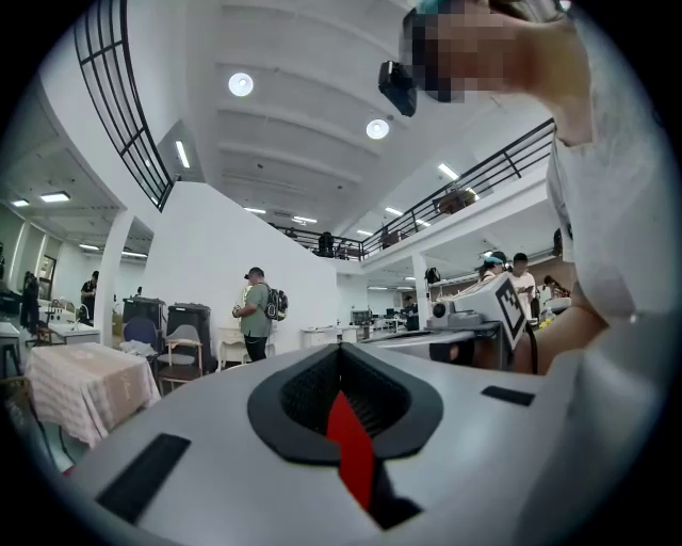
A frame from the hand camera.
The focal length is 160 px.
(1) Is pixel 355,257 farther from the camera than pixel 412,159, or is it the other way around?
Solution: pixel 355,257
(2) Can you measure pixel 279,327 to pixel 216,153? [meters]
Solution: 5.89
(3) Which one is less deep in the scene, pixel 261,267 or pixel 216,153?
Solution: pixel 261,267
(4) What's the depth to pixel 261,140? [meters]
Solution: 3.90
